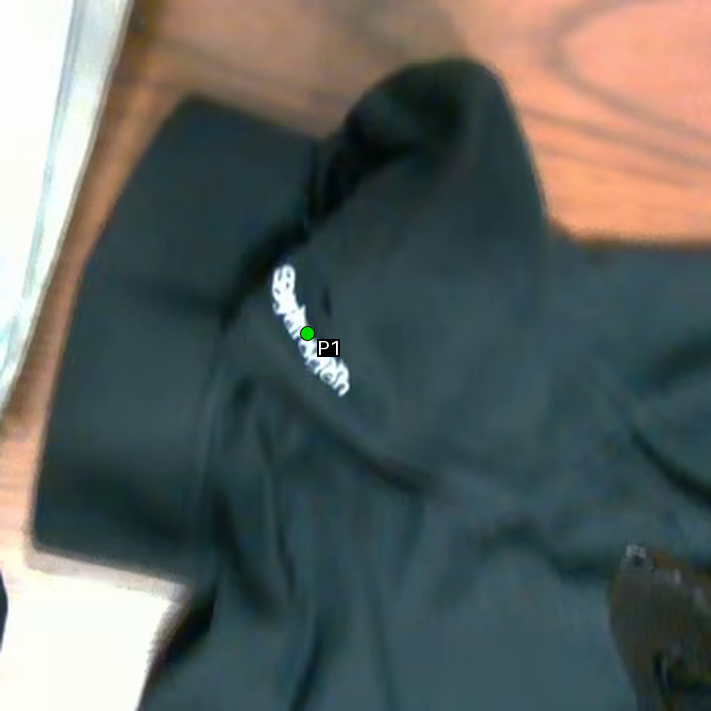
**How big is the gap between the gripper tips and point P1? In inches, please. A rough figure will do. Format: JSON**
{"estimate_in": 7}

